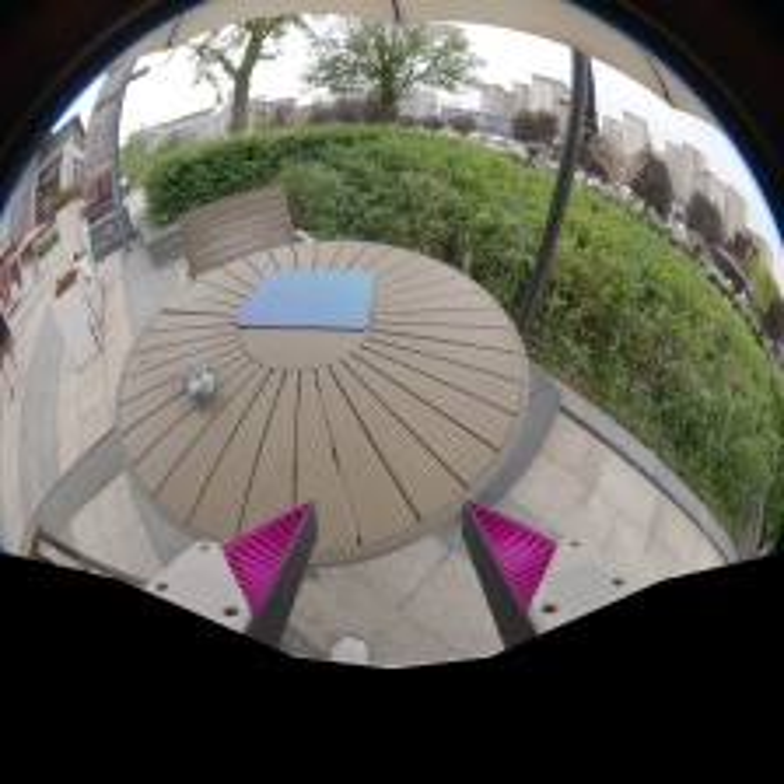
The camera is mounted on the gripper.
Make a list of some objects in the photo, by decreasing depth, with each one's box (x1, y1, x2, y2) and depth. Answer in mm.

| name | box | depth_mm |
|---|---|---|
| brown wooden chair | [178, 186, 312, 280] | 990 |
| blue laptop | [234, 270, 374, 329] | 584 |

